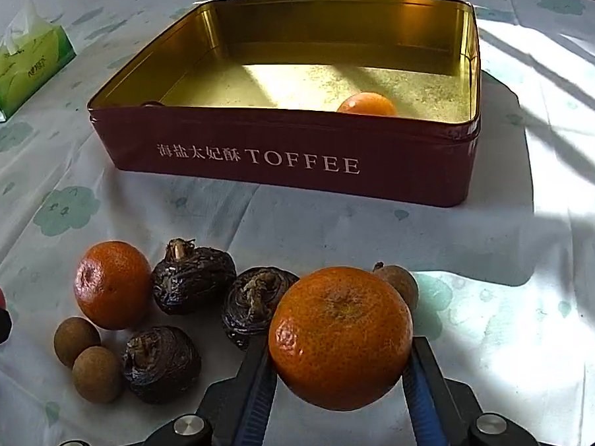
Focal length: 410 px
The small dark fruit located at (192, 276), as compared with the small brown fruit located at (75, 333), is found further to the right in the image.
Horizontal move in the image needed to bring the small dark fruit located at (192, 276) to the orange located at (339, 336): right.
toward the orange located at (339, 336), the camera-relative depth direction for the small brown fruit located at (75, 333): closer
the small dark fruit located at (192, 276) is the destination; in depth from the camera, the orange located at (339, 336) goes farther
